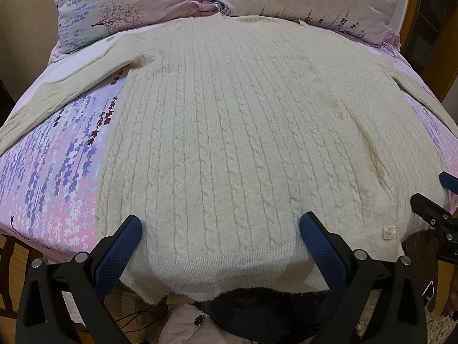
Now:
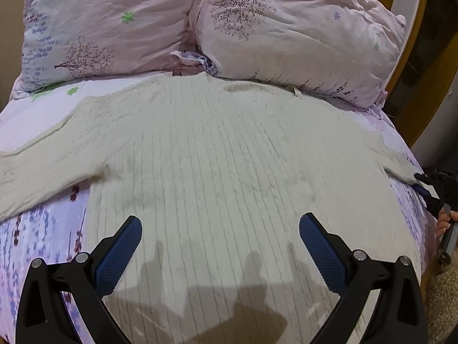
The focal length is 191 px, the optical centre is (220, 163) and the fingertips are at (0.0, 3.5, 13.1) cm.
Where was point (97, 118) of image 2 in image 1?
[134, 42]
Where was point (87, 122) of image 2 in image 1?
[127, 45]
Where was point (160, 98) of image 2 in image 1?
[183, 29]
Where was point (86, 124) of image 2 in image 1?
[126, 46]
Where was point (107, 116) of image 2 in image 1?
[142, 40]
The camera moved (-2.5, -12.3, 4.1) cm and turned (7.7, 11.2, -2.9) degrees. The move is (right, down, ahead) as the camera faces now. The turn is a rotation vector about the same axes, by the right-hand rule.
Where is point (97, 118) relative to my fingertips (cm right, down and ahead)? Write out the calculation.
Match in image 1: (134, 42)
Lens distortion: too large to triangulate
Depth ≈ 21.1 cm
Right of the camera ≈ -16.4 cm
Down from the camera ≈ -6.0 cm
Offset = (right, down, depth) - fingertips = (-16.4, -6.0, 21.1) - (0.0, 3.5, 13.1) = (-16.4, -9.5, 8.0) cm
Is that point where the fingertips would close? no
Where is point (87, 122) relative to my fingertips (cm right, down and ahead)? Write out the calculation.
Match in image 1: (127, 45)
Lens distortion: too large to triangulate
Depth ≈ 20.3 cm
Right of the camera ≈ -17.5 cm
Down from the camera ≈ -5.3 cm
Offset = (right, down, depth) - fingertips = (-17.5, -5.3, 20.3) - (0.0, 3.5, 13.1) = (-17.5, -8.8, 7.2) cm
Is that point where the fingertips would close? no
